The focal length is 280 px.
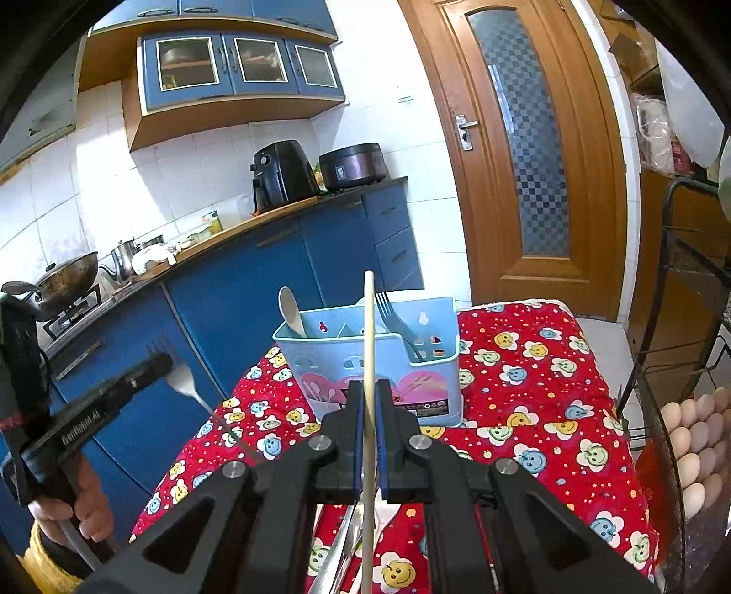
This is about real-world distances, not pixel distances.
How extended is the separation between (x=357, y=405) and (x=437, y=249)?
149.8cm

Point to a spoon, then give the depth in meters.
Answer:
(290, 310), 0.323 meters

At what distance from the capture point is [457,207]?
1.294 metres

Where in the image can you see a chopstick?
[368,338]

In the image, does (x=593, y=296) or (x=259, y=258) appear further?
(x=593, y=296)

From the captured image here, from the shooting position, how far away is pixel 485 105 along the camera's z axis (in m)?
0.906

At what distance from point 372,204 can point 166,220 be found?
2.943 feet

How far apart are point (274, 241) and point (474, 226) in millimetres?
973

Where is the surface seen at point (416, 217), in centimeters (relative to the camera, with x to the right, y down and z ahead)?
(27.4, -54.6, 144.9)

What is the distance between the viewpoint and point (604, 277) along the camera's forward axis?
0.991m

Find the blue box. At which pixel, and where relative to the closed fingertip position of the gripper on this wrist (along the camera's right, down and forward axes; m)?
(439, 366), offset (0.067, 0.009, 0.123)

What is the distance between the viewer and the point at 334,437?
8.4 cm

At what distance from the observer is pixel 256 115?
1032 mm

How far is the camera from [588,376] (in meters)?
0.276

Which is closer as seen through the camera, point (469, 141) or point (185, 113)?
point (185, 113)

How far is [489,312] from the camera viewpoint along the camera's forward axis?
0.444 meters

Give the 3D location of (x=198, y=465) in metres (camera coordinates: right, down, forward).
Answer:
(-0.239, 0.210, 0.304)

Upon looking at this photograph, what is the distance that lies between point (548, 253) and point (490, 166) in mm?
501

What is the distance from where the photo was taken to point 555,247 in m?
1.096

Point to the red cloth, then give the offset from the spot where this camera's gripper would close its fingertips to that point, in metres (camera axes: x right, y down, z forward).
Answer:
[526, 375], offset (0.211, 0.040, 0.194)
